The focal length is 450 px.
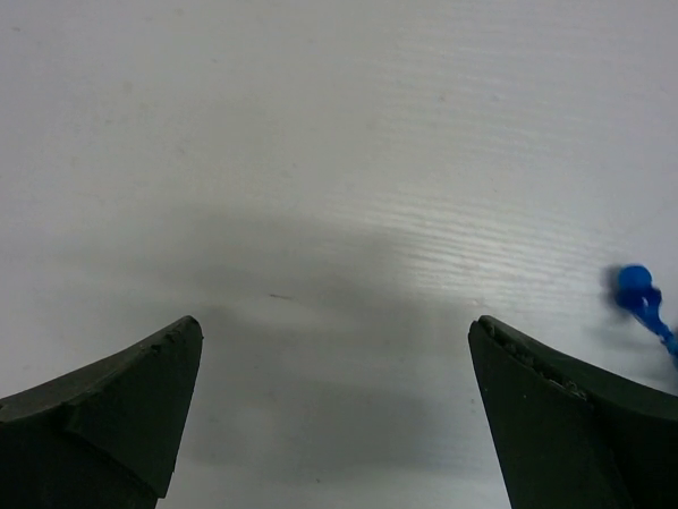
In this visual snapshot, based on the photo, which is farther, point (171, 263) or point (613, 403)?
point (171, 263)

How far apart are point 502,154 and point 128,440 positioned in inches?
6.93

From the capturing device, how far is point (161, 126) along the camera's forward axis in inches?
8.23

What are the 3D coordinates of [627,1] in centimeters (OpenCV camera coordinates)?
(12.7, -11.1, 19.4)

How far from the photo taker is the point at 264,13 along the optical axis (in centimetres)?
20.7

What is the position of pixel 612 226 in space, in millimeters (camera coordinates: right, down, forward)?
(119, -12, 191)

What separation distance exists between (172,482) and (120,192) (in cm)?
13.7

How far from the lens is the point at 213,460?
0.202 meters

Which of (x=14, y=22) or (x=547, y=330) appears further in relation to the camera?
(x=14, y=22)

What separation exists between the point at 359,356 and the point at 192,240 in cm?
9.3

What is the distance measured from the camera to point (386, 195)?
20.0cm

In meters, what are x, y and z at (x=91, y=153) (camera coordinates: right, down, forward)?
(-0.118, -0.048, 0.212)

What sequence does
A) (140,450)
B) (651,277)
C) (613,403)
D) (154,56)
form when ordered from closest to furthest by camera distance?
(613,403), (140,450), (651,277), (154,56)

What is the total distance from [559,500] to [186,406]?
101mm

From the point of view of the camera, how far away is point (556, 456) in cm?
9.0

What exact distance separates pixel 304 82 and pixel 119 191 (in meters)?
0.101

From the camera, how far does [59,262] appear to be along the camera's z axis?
8.32 inches

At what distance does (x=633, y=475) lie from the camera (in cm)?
6.7

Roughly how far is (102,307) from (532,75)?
8.79 inches

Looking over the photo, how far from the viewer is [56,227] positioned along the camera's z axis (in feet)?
0.696

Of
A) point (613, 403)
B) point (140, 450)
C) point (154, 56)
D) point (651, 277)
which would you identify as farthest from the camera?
point (154, 56)

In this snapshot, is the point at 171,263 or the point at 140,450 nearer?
the point at 140,450

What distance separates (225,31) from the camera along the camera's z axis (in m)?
0.208
